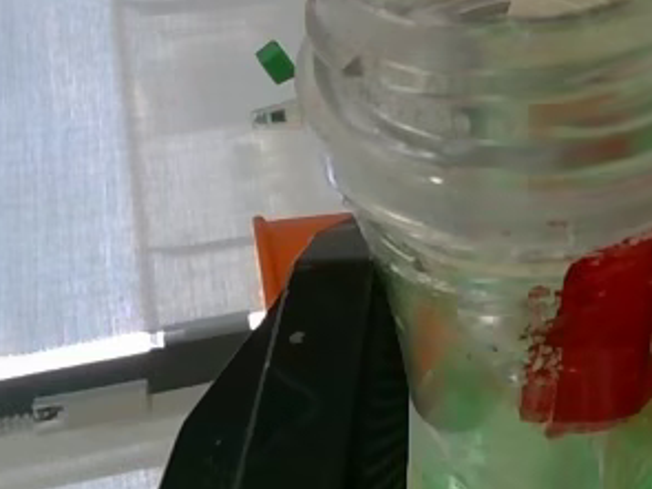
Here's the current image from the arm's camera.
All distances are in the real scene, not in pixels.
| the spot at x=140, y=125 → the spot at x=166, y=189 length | 2.5 inches |
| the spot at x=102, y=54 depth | 31.1 inches |
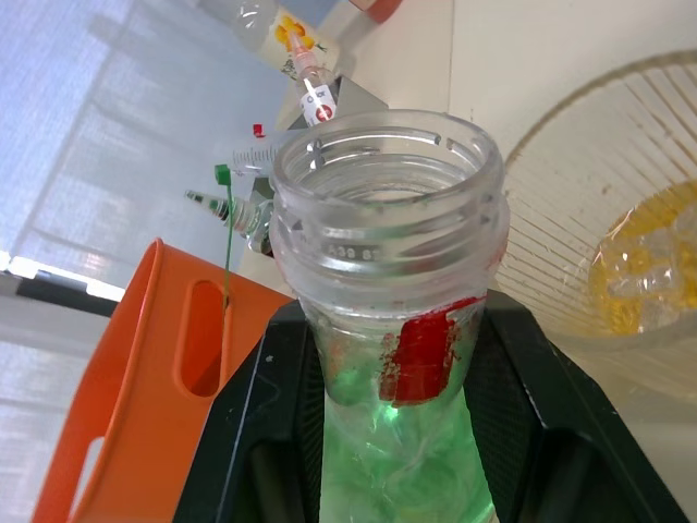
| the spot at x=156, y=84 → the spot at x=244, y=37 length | 14.9 inches |
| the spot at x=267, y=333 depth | 2.9 inches |
